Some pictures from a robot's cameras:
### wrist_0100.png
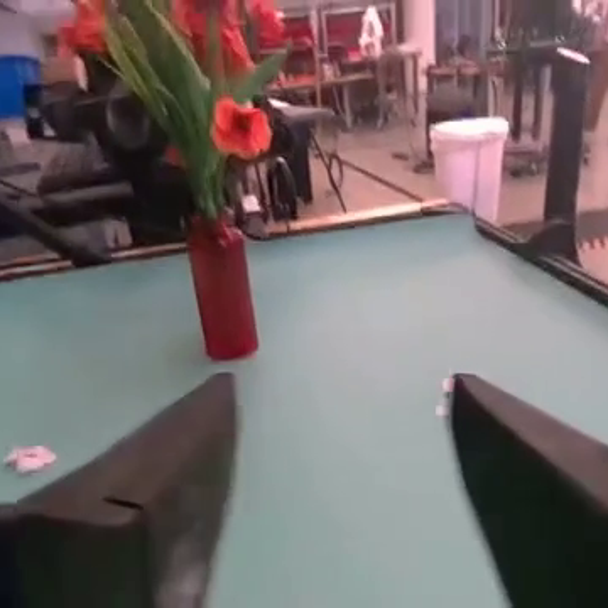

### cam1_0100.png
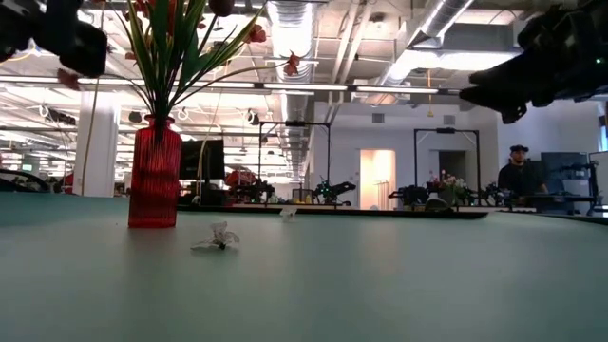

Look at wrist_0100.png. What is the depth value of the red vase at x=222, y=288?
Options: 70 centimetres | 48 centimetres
48 centimetres
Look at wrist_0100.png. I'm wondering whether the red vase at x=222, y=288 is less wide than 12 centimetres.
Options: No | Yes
Yes
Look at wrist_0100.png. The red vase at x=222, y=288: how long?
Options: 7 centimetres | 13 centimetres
13 centimetres
